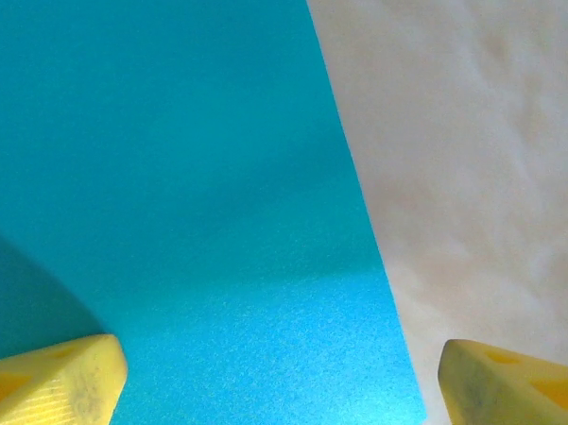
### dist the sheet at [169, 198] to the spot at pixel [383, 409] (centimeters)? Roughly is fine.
I'd say 10 cm.

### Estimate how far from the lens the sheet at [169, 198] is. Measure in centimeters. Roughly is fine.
Roughly 9 cm.

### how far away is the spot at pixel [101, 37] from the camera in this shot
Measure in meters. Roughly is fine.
Around 0.07 m.

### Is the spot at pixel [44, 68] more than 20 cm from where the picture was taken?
no

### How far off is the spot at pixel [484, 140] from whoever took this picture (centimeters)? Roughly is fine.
It's 12 cm away.

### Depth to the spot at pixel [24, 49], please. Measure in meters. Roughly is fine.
Roughly 0.07 m.

